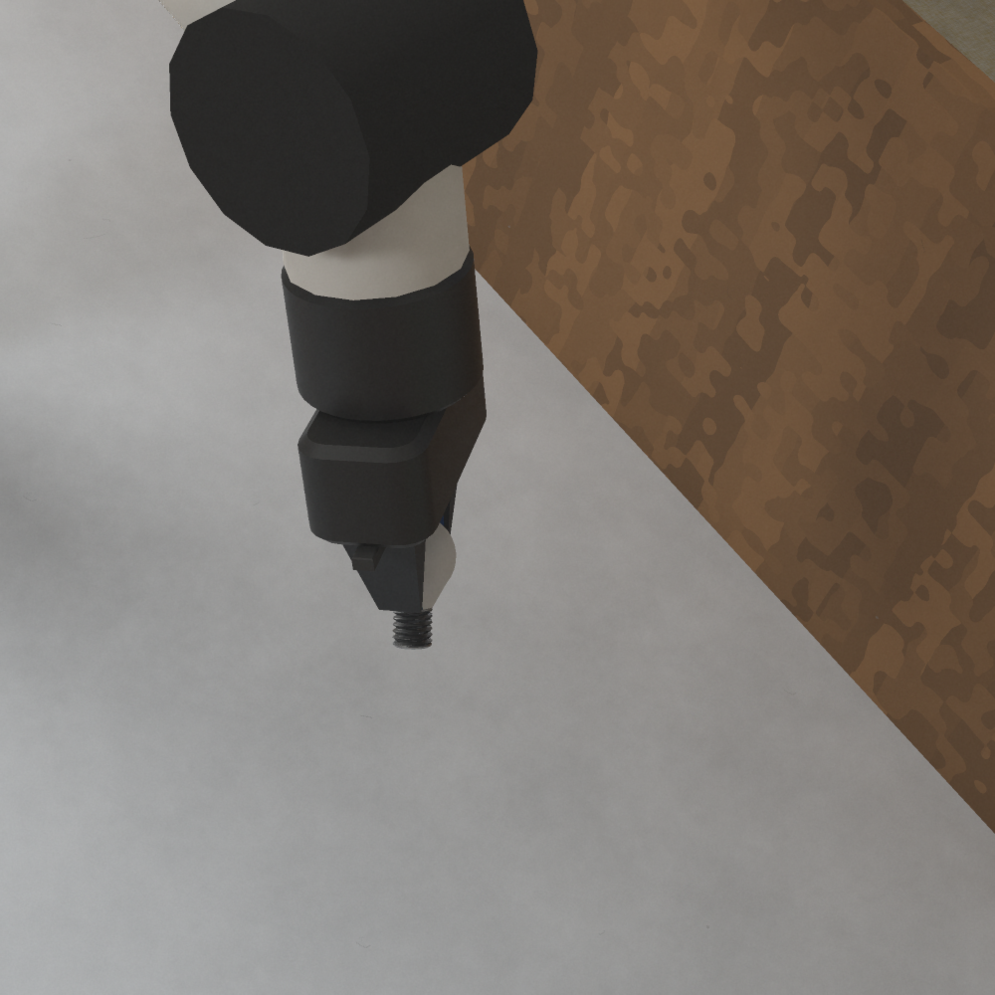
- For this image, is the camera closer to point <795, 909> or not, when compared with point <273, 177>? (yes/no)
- no
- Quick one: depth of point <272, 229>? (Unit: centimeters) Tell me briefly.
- Roughly 74.0 centimeters.
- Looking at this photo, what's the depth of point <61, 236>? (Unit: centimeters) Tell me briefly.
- Depth: 124.2 centimeters.
